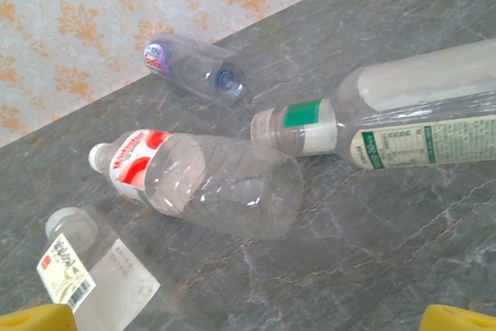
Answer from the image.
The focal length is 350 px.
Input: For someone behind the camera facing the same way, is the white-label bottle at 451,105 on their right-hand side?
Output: yes
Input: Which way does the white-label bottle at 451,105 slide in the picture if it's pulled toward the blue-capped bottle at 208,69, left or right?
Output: left
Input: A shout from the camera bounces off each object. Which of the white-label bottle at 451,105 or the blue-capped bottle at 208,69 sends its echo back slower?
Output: the blue-capped bottle
